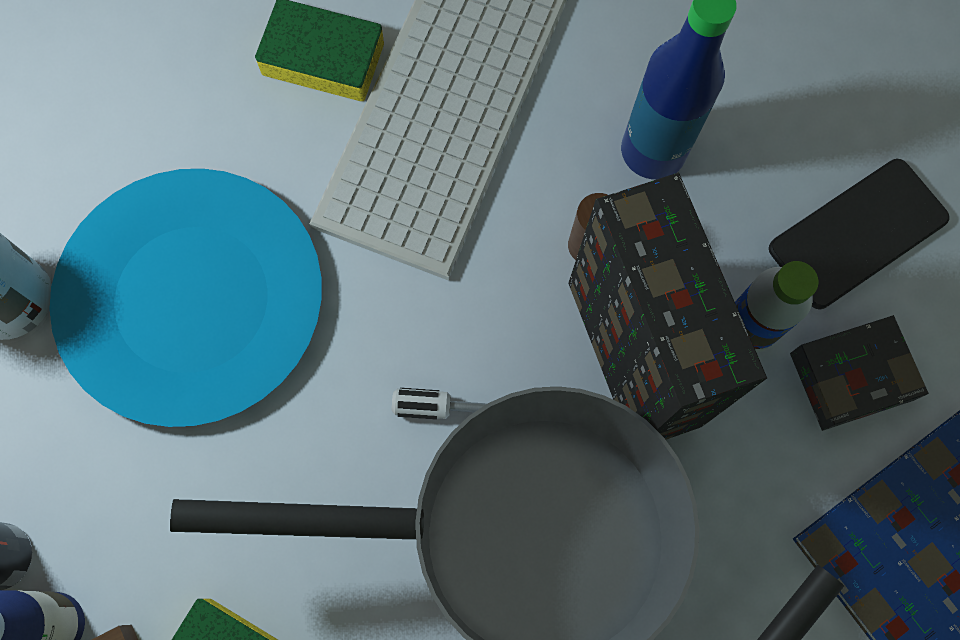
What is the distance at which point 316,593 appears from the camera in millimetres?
817

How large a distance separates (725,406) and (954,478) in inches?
9.04

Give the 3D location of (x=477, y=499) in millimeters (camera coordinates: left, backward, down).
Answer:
(2, -835, 146)

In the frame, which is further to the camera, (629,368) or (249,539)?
(249,539)

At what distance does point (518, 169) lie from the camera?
0.92 metres

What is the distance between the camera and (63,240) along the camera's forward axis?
89.3cm

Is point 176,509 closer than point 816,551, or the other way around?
point 176,509

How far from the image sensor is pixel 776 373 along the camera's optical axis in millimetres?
871

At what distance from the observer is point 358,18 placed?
36.23 inches

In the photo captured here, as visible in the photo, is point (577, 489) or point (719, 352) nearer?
point (719, 352)

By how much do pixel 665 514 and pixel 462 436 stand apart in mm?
177

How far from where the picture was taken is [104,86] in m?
0.93

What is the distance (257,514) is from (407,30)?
18.55 inches

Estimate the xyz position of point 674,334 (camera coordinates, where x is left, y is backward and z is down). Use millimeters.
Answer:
(-129, -679, 10)

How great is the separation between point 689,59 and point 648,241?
151mm

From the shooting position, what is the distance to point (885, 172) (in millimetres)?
914

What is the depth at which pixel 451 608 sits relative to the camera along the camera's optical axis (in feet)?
2.63
